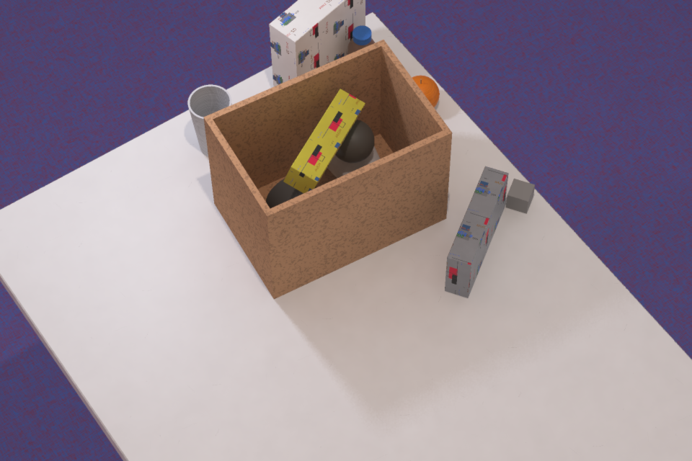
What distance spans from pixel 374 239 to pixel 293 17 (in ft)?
1.203

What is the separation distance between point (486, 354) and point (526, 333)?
0.228 feet

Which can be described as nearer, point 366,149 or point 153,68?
point 366,149

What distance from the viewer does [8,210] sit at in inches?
108.49

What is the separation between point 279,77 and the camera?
281.7 centimetres

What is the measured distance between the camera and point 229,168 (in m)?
2.563

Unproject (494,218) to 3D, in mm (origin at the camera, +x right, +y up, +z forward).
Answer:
(223, 18, 2671)

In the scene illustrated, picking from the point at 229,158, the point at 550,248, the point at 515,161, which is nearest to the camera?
the point at 229,158

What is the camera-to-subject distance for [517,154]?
384.6 cm

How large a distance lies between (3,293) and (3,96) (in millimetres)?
520

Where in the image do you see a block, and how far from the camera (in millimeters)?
[520, 196], 2721 millimeters

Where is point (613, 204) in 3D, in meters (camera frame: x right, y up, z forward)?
(0.568, 0.056, 3.771)

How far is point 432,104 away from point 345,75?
0.709ft

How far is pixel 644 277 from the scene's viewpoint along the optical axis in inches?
144.40

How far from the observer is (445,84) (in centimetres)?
395.6

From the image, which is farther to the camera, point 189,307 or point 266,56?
point 266,56

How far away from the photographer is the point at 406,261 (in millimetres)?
2696

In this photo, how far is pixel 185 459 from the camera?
251.4cm
